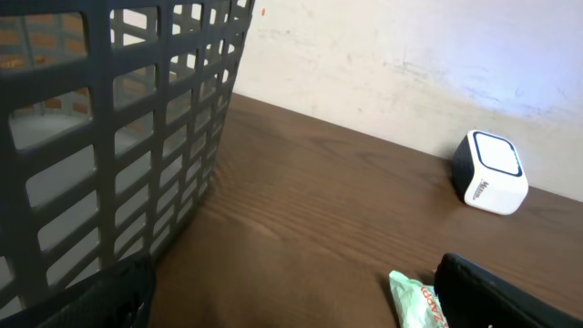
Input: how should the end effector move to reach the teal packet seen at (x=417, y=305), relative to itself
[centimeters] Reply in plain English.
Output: 11.1 cm to the right, 15.5 cm down and 10.9 cm forward from the fingertips.
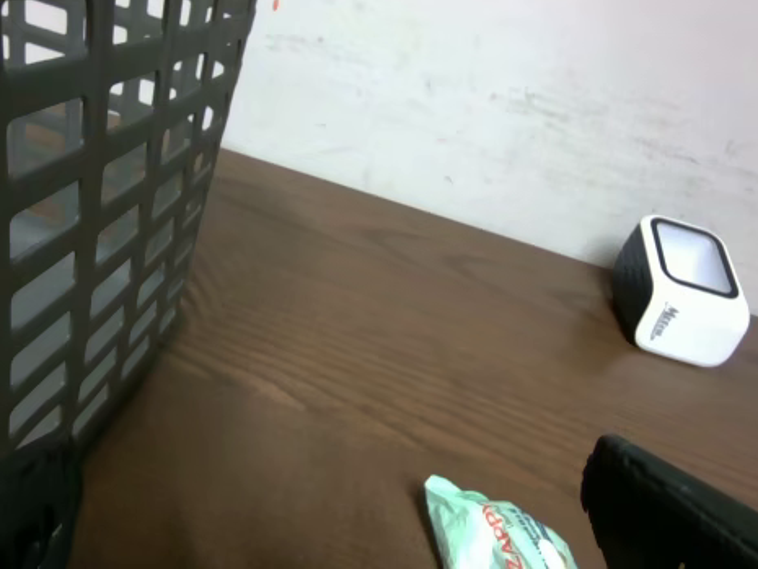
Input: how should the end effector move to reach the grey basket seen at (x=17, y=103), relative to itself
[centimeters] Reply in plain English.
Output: 6.2 cm to the left, 5.7 cm up and 3.9 cm forward from the fingertips.
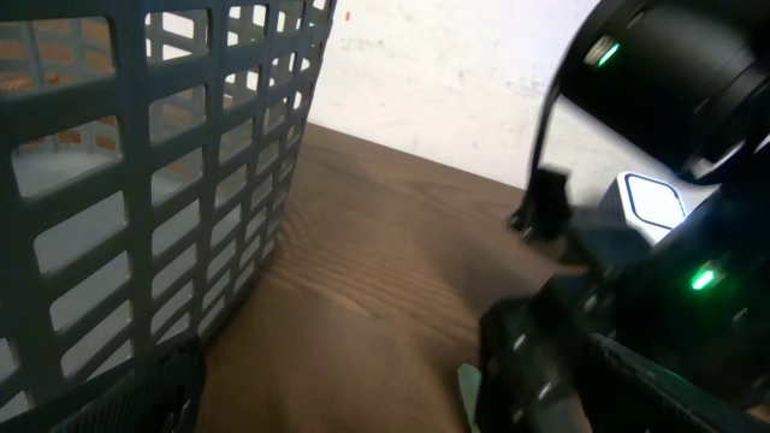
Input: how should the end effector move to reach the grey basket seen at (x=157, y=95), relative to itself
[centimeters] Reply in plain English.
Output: 6.4 cm to the left, 5.5 cm up and 4.1 cm forward from the fingertips.
